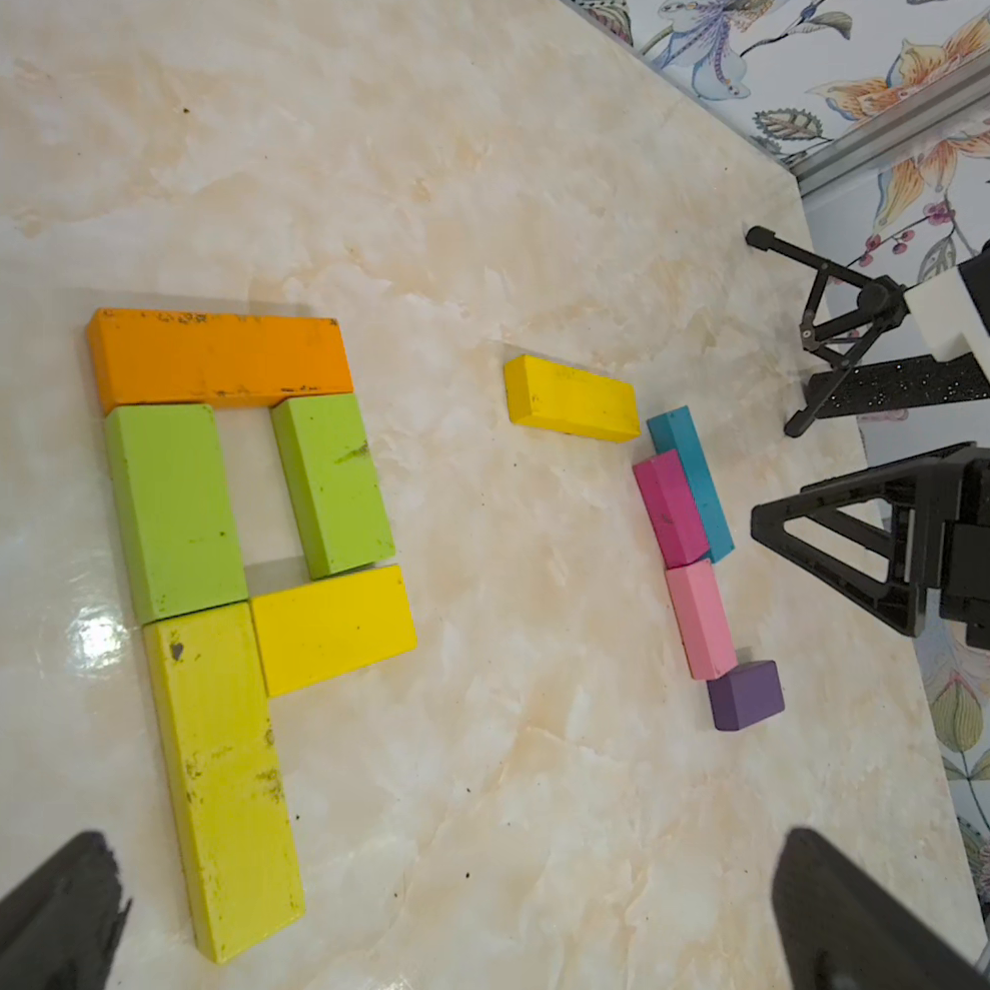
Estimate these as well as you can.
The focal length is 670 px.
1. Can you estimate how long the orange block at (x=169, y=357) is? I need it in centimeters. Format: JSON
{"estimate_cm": 8.5}
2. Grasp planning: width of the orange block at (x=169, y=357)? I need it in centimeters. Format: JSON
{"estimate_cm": 3.0}
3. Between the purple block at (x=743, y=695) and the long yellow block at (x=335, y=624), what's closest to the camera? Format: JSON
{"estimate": "long yellow block"}
